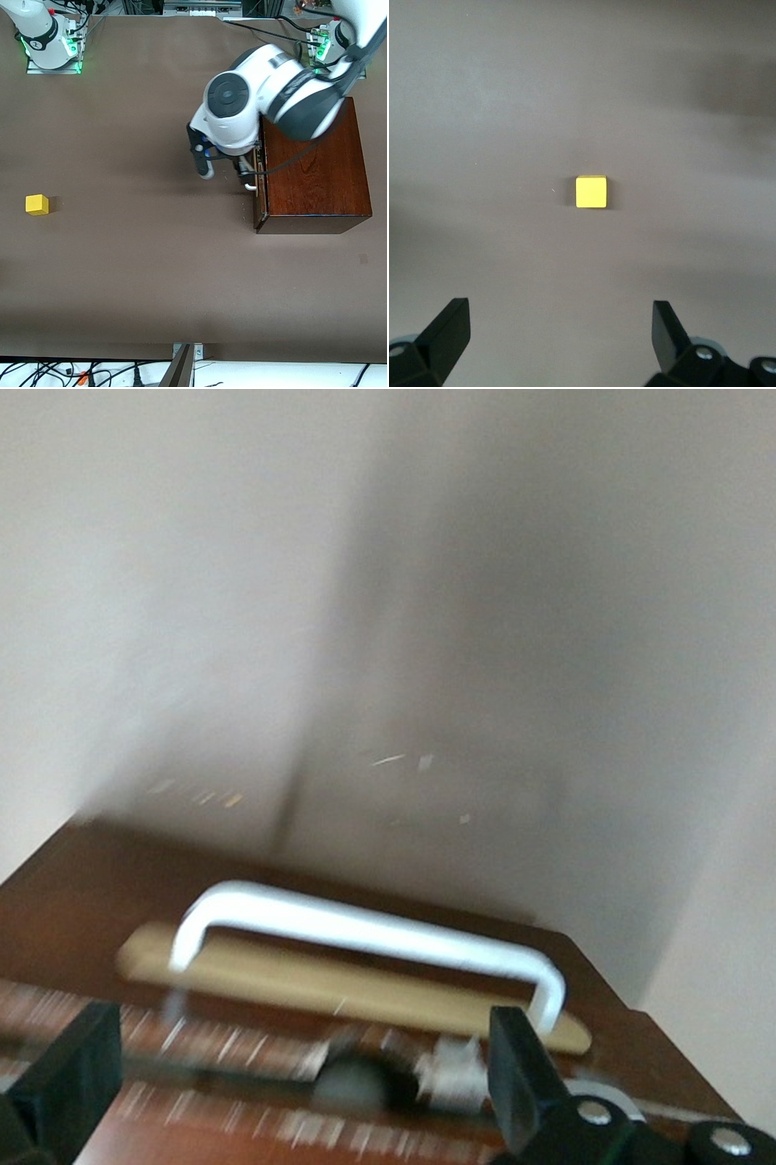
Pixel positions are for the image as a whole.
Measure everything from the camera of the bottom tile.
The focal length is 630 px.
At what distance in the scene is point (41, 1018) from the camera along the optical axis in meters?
0.205

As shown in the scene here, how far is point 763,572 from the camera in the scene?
403 mm

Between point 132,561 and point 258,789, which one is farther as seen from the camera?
point 258,789

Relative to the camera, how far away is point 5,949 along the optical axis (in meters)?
0.230

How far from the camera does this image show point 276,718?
1.251 feet

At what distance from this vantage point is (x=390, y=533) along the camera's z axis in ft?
1.193

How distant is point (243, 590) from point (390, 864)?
19.7 centimetres

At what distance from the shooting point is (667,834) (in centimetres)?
44.3

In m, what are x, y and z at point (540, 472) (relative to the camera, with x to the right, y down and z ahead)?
(0.087, -0.175, 0.367)

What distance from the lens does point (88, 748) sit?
36.9cm

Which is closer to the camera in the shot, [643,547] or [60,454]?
[60,454]

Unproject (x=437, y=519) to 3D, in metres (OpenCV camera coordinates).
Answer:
(0.028, -0.149, 0.365)

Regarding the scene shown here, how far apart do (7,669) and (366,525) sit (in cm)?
22.5

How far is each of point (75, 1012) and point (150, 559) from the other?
0.248 metres

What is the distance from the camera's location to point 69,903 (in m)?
0.273

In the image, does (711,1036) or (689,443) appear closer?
(689,443)

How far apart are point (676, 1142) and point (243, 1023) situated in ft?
0.553
